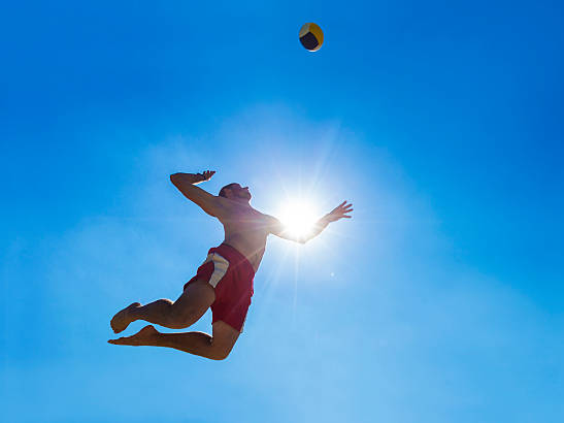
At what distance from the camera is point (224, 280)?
6.70 metres

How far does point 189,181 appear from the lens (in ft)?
23.3

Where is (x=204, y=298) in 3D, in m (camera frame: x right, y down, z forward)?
(-1.02, 1.15, 6.31)

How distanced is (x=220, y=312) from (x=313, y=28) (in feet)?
22.2

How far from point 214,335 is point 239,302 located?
576 millimetres

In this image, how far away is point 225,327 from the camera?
6762 millimetres

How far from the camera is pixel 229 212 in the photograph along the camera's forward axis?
718 centimetres

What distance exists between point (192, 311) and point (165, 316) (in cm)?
33

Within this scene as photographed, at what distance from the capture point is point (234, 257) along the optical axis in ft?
22.5

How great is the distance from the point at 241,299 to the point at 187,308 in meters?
1.10

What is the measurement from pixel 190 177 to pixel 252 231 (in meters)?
1.23

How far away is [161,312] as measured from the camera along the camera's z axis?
6.07 m

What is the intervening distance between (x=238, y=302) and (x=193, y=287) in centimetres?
81

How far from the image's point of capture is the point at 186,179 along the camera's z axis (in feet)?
23.3

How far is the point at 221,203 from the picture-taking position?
23.3ft

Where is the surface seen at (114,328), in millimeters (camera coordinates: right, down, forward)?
(-2251, 1578, 6461)

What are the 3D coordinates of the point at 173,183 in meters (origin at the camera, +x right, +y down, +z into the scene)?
(-1.59, -0.42, 7.02)

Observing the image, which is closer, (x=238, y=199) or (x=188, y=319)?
(x=188, y=319)

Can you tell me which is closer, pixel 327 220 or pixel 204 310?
pixel 204 310

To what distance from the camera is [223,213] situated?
711 cm

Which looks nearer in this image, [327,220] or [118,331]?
[118,331]
